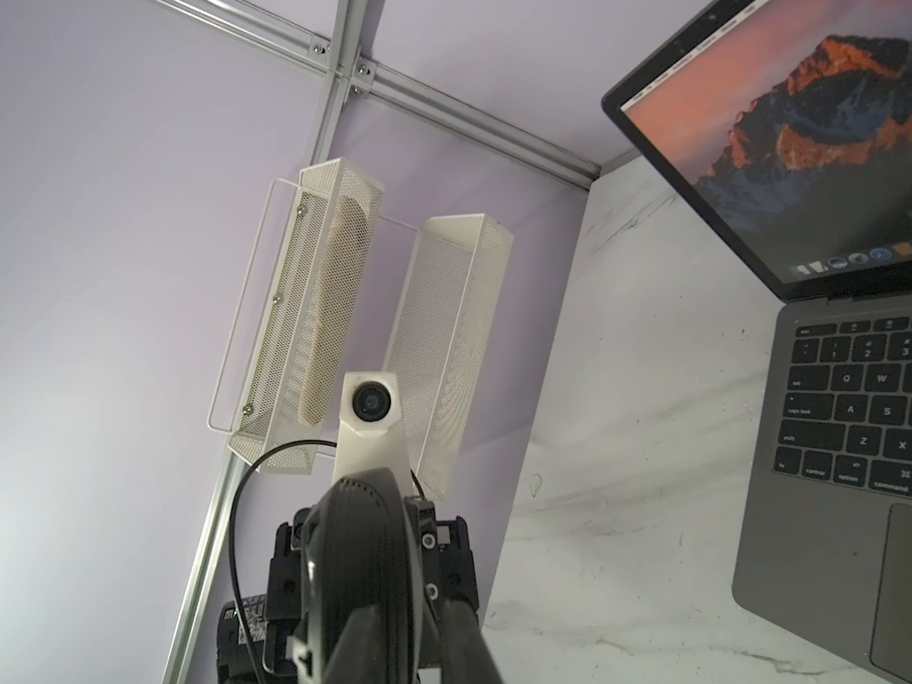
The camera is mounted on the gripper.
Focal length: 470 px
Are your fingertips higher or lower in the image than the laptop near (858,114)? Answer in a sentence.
In the image, the fingertips appear lower than the laptop near (858,114).
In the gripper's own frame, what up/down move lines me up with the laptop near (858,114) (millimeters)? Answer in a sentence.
The TCP, moving up or down in gripper coordinates to center on the laptop near (858,114), needs to go 86 millimetres up.
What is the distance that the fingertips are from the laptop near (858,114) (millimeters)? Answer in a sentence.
The laptop near (858,114) is located 313 millimetres from the end effector's fingertips.
